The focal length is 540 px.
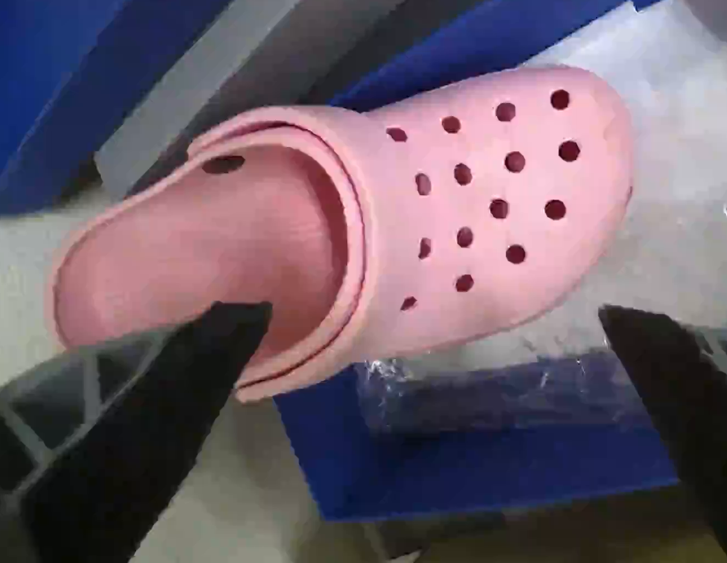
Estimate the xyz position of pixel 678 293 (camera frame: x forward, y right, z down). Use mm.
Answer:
(208, 129, 9)

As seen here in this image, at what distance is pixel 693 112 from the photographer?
0.19 meters

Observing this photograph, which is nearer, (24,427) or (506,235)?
(24,427)

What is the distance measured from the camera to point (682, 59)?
0.19 metres

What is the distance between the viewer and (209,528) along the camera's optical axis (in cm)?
29.2

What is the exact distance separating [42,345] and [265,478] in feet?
0.47

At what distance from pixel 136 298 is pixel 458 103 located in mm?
155

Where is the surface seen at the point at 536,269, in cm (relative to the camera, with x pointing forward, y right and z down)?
(19.8, 6.4, -0.3)

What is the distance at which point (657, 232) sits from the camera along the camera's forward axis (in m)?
0.21

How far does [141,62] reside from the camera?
0.606 feet

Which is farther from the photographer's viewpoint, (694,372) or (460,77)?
(460,77)

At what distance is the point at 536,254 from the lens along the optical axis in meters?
0.20

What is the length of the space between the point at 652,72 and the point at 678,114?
0.82 inches

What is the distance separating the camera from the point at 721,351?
0.08 metres

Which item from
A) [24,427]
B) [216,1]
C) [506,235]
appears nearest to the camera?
[24,427]

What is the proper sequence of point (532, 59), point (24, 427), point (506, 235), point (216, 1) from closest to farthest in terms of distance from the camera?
point (24, 427) < point (216, 1) < point (506, 235) < point (532, 59)

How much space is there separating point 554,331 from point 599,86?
0.385ft

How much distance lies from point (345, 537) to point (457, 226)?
0.25 meters

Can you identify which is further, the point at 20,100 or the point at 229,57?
the point at 20,100

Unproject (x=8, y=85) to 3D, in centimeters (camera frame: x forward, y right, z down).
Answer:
(26.2, -18.7, -9.5)

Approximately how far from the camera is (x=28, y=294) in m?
0.26

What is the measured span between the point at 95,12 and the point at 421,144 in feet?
0.52

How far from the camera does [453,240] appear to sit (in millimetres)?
191
